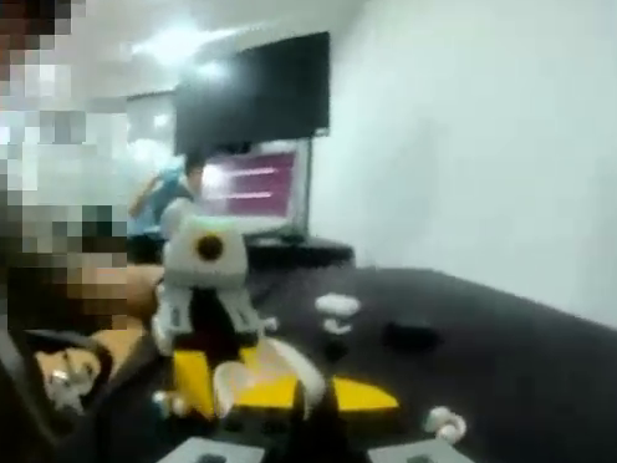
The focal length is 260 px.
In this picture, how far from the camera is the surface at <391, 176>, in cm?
109.8
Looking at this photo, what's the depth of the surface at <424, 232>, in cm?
86.7
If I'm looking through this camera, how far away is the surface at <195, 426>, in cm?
12.1
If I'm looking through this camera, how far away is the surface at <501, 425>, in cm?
10.6
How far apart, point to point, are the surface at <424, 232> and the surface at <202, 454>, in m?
0.933
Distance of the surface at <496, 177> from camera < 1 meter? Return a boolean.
true
